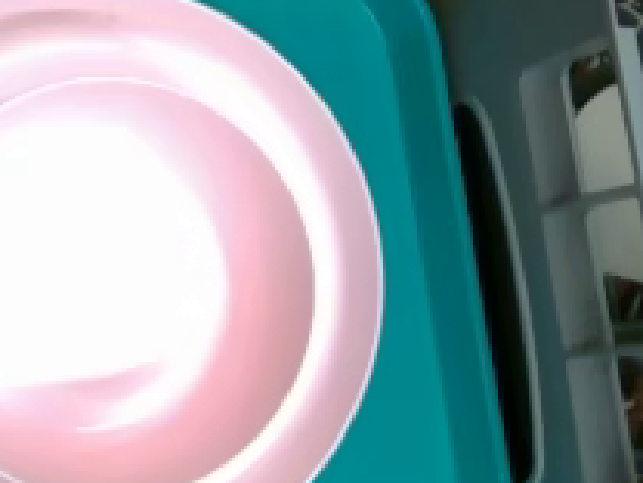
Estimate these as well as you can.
lens-to-spot at pixel (378, 94) distance: 39 cm
depth at the spot at pixel (459, 199): 39 cm
sensor-to-spot at pixel (449, 286) distance: 39 cm
Euclidean distance the spot at pixel (459, 199) to the spot at pixel (415, 335): 5 cm
the spot at pixel (267, 450) camera distance: 34 cm
est. distance the spot at pixel (267, 450) to the spot at pixel (449, 286): 10 cm
line length the spot at pixel (378, 94) to the spot at pixel (499, 208): 7 cm
distance from camera to the spot at pixel (187, 472): 32 cm
